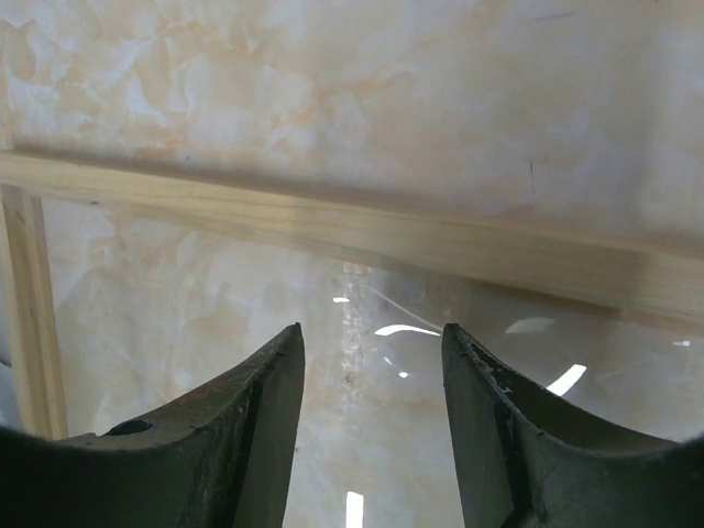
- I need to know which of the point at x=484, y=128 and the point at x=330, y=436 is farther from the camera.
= point at x=330, y=436
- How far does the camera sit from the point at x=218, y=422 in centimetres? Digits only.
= 7.6
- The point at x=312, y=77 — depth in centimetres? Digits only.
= 16.1
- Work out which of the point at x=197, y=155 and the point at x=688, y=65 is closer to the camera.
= point at x=688, y=65
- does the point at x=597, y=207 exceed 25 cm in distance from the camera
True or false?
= False
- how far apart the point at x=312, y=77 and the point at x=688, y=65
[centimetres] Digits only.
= 10.9
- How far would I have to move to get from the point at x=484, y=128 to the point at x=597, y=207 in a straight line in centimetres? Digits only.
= 3.8
